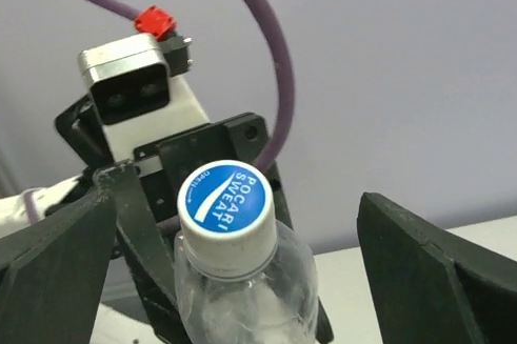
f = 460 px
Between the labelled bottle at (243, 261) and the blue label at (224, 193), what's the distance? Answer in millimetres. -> roughly 23 millimetres
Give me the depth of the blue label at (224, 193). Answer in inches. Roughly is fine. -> roughly 6 inches
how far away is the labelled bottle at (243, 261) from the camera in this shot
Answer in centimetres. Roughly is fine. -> roughly 14 centimetres
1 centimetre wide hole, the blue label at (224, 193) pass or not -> no
